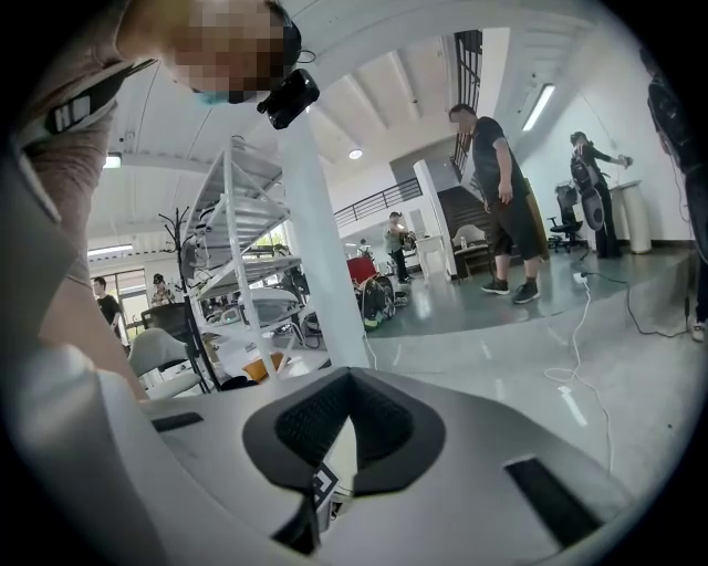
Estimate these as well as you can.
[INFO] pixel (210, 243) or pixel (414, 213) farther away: pixel (414, 213)
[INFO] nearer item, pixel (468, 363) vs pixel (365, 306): pixel (468, 363)
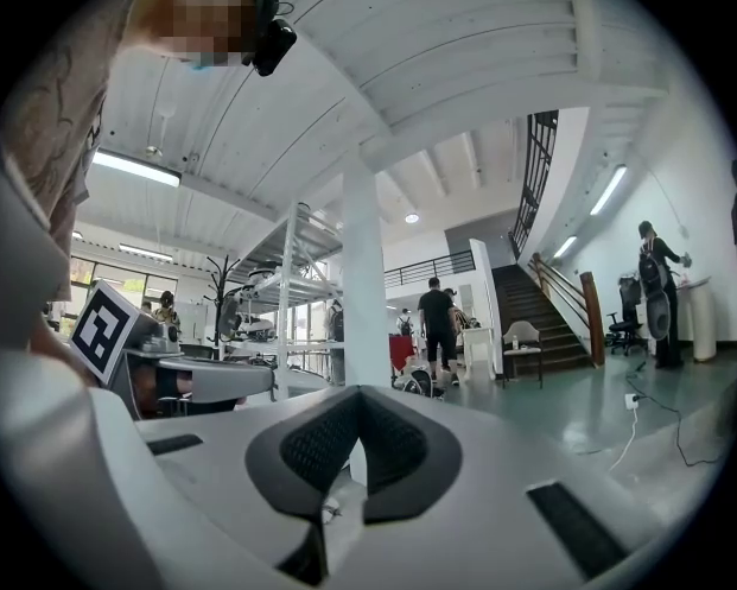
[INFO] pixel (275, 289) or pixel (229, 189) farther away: pixel (229, 189)
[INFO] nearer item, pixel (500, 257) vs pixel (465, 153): pixel (465, 153)
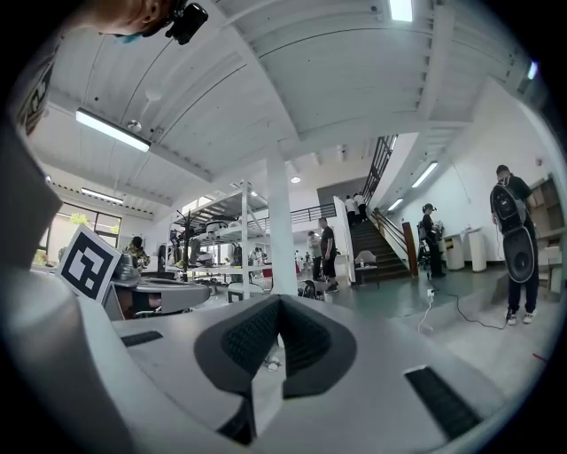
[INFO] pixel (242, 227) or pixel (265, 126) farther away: pixel (265, 126)
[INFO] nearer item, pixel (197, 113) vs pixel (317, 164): pixel (197, 113)
